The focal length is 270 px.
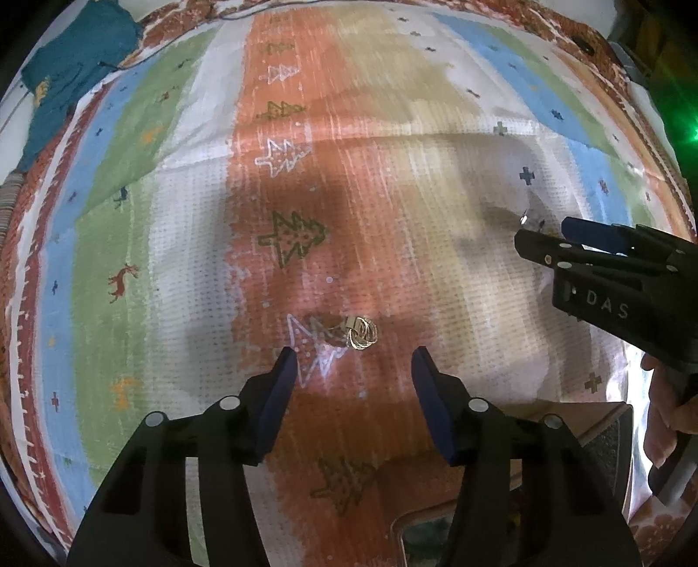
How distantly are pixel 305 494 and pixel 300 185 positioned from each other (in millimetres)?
185

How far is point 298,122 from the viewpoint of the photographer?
0.18m

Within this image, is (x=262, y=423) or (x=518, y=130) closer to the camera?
(x=262, y=423)

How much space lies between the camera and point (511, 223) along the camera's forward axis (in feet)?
0.54

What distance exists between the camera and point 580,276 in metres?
0.08

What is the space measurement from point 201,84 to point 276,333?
0.28 metres

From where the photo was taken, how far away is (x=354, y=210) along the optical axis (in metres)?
0.16

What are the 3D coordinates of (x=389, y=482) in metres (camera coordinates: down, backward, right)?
(0.104, -0.115, 0.019)

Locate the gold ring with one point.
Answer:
(361, 334)

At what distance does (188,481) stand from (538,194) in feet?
1.05

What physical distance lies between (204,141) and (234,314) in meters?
0.15

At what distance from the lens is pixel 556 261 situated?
10.8cm

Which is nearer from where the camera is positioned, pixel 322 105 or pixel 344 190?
pixel 344 190

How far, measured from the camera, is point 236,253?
147 millimetres

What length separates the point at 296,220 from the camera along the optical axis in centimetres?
15.7

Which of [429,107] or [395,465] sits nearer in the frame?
[395,465]

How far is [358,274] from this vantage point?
0.495 ft

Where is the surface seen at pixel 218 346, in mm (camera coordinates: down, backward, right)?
(32, -131, -74)
